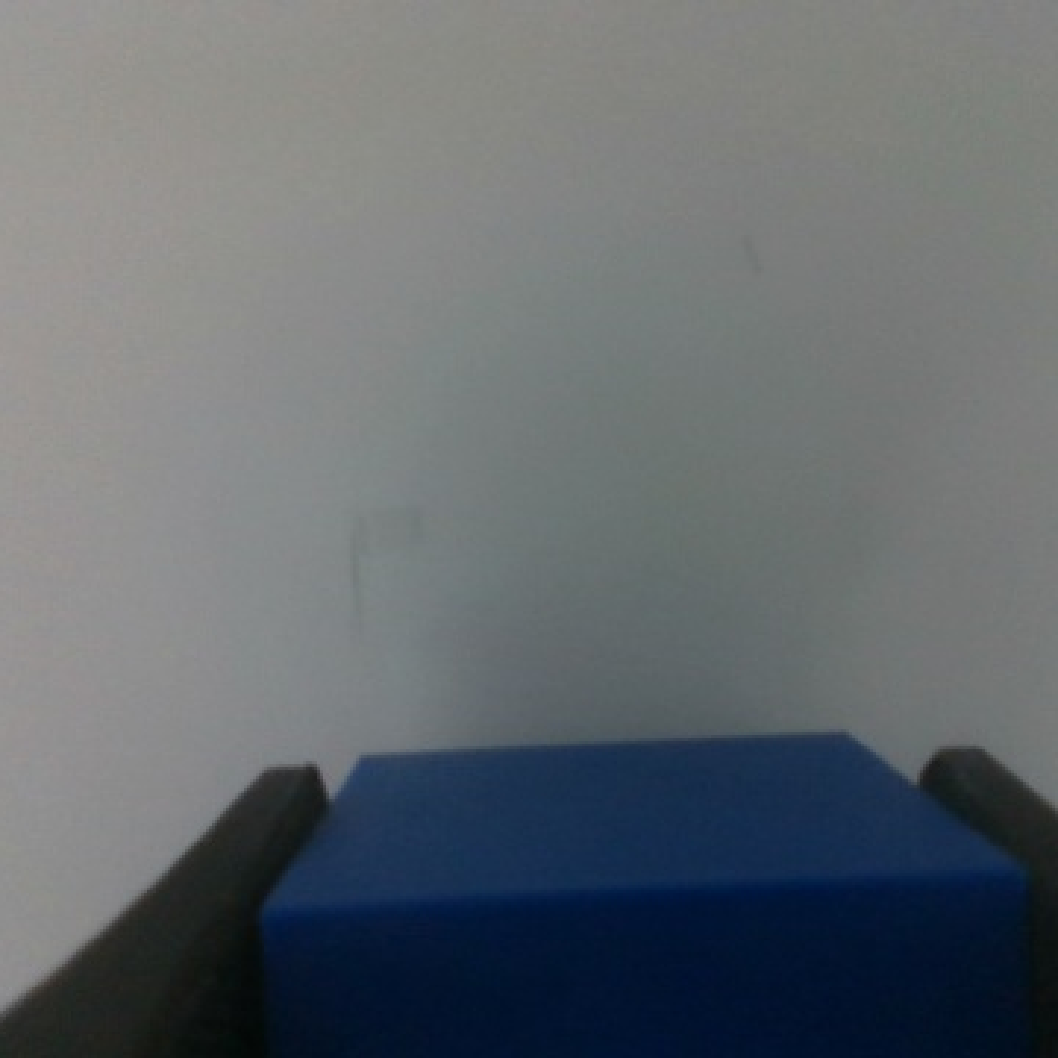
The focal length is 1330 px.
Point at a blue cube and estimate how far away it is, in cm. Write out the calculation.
Position in the image: (706, 894)
Opposite edges: (274, 896), (1024, 896)
Span in pixels = 1024 - 274 = 750 px
True span ≈ 5.3 cm
Distance from the camera = focal length * true span / span in pixels = 1330 * 5.3 / 750 = 9.4 cm
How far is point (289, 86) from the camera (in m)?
0.149
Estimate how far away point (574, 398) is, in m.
0.153
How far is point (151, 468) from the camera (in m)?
0.151
